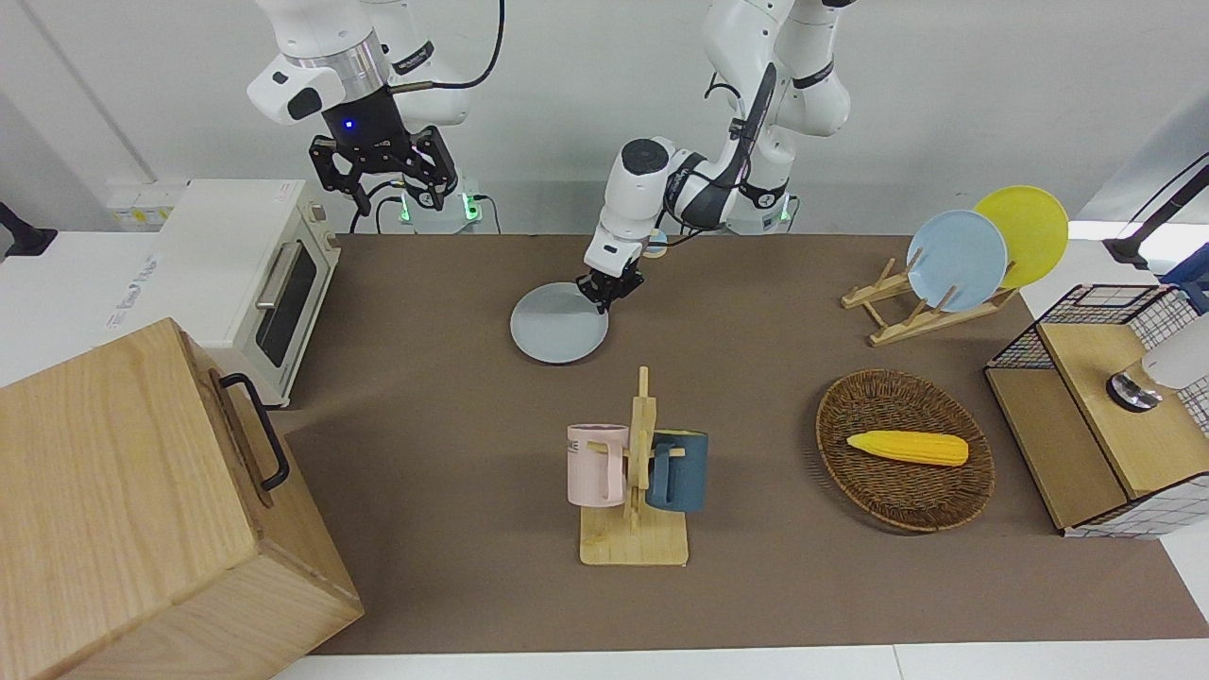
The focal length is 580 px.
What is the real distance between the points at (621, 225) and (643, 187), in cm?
8.1
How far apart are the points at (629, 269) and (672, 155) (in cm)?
19.9
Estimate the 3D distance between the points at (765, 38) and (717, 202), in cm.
23.7
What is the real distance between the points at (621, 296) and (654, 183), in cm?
28.9
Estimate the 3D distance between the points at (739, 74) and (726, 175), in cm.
14.2
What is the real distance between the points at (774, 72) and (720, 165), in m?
0.15
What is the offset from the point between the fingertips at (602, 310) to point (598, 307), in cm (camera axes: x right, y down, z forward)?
-0.7, -0.4, -2.3
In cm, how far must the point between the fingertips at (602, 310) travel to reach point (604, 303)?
3.7
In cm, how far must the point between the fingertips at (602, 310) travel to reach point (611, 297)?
5.1
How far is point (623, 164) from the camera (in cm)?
83.3
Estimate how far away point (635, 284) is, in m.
1.07
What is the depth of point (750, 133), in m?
0.86
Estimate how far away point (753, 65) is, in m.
0.83
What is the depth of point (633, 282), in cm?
106.2
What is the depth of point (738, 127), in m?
0.86
